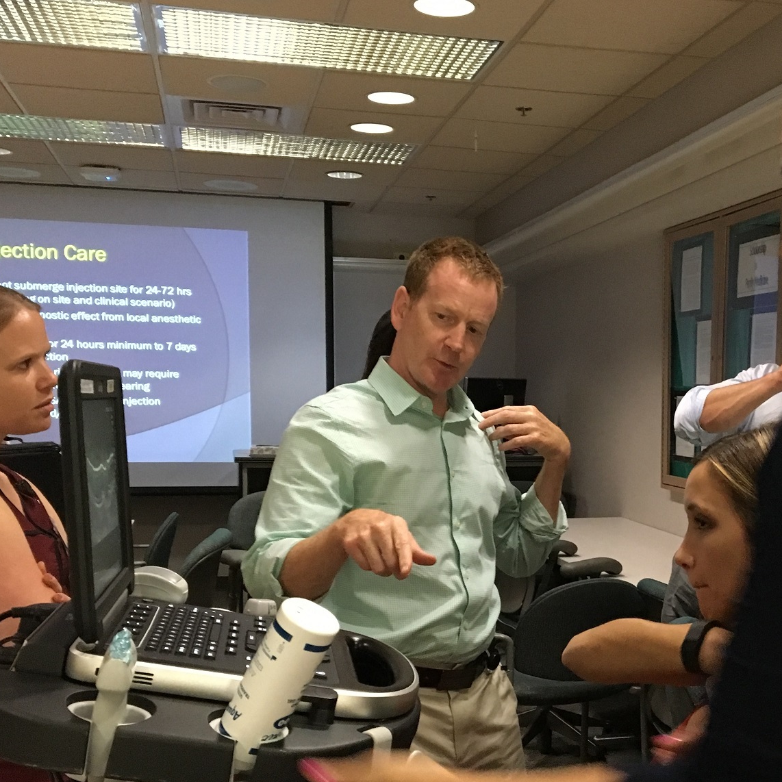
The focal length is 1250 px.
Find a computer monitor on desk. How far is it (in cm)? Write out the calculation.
Location: (95, 496)
Opposite edges: (90, 363), (103, 637)
Apparent size = sqrt((103 - 90)**2 + (637 - 363)**2) = 274 px
True size ~ 27.2 cm
Depth = focal length * true size / apparent size = 1250 * 27.2 / 274 = 124.1 cm
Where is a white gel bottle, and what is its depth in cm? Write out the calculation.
Location: (277, 678)
Opposite edges: (233, 764), (316, 603)
Apparent size = sqrt((316 - 233)**2 + (764 - 603)**2) = 181 px
True size ~ 15.5 cm
Depth = focal length * true size / apparent size = 1250 * 15.5 / 181 = 107.0 cm
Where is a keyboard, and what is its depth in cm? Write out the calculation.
Location: (198, 637)
Opposite edges: (121, 623), (331, 661)
Apparent size = sqrt((331 - 121)**2 + (661 - 623)**2) = 213 px
True size ~ 21.5 cm
Depth = focal length * true size / apparent size = 1250 * 21.5 / 213 = 126.2 cm
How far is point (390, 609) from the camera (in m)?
1.85
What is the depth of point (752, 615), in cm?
85.2
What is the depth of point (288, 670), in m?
1.07
